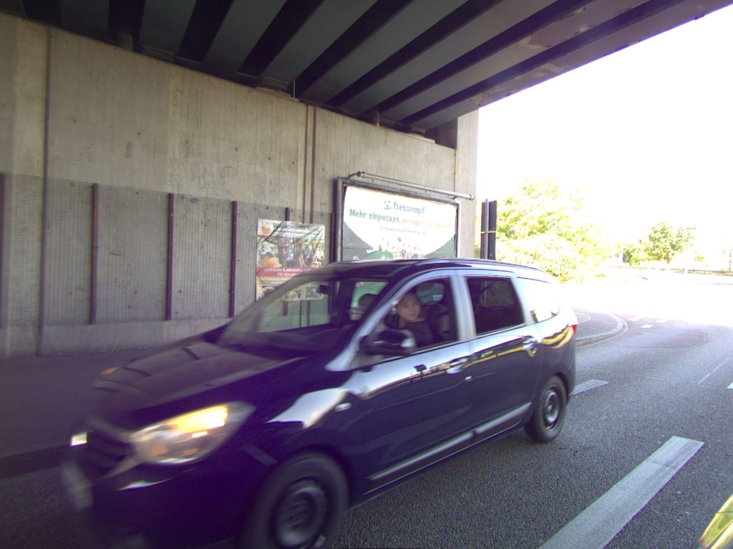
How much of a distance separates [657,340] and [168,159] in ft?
37.0

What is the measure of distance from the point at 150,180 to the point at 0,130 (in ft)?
6.18

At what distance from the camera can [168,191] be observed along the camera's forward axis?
7.49 meters

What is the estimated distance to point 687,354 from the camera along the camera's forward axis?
874 cm

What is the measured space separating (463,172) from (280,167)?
17.7 ft

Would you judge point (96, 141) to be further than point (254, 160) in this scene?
No

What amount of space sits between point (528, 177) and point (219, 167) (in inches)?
2420

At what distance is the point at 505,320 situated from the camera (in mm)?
4186

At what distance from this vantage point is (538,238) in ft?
161

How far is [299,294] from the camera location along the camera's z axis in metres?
3.58

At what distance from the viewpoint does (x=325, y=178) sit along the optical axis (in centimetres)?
933

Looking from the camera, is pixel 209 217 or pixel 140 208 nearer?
pixel 140 208

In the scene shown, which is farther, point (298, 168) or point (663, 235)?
point (663, 235)

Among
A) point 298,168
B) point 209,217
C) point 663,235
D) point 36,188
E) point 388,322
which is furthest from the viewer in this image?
point 663,235

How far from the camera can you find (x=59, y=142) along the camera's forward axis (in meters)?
6.59

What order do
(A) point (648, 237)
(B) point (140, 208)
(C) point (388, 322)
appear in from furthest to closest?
(A) point (648, 237) → (B) point (140, 208) → (C) point (388, 322)

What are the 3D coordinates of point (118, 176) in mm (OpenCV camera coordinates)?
(-3767, -1440, 7047)

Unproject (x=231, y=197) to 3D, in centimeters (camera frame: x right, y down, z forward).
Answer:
(-239, -132, 812)

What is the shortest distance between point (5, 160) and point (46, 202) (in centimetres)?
67

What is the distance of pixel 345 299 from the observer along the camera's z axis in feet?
10.7

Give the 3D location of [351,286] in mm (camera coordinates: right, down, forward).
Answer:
(-107, 84, 3308)

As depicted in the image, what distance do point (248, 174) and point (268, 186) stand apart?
0.42 metres

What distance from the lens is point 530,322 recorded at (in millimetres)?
3996
